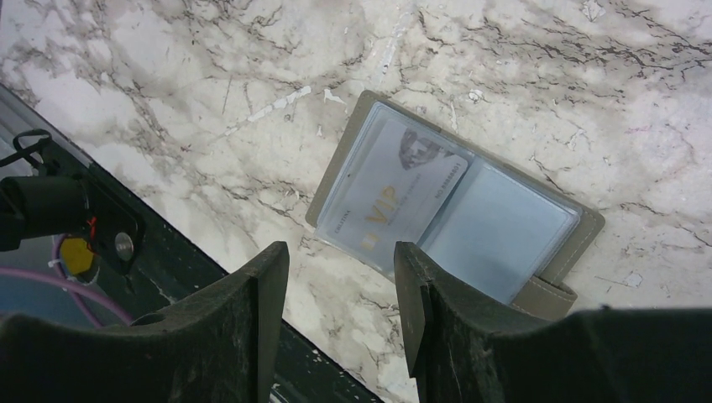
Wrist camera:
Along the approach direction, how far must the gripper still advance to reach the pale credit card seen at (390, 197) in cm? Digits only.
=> 6.5
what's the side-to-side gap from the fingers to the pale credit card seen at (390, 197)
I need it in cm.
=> right 2.7
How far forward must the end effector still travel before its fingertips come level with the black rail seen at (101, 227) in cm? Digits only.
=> 15.0
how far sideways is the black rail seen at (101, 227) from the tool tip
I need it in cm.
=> left 26.7
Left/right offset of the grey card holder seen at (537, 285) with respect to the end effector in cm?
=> right 10.3
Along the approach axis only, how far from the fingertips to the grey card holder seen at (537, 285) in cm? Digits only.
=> 0.8
